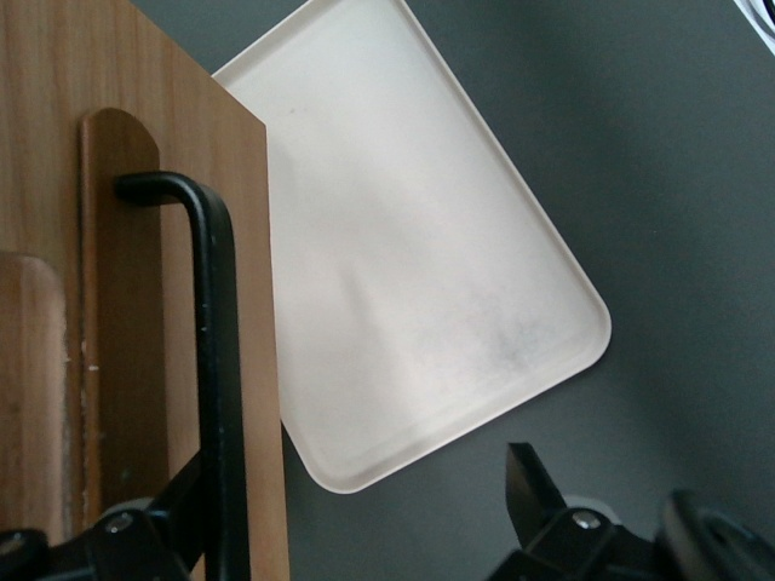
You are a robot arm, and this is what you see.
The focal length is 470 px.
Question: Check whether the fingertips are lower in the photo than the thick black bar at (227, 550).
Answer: Nope

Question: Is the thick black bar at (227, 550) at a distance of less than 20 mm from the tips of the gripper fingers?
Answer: Nope

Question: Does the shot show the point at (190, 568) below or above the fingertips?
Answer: Below

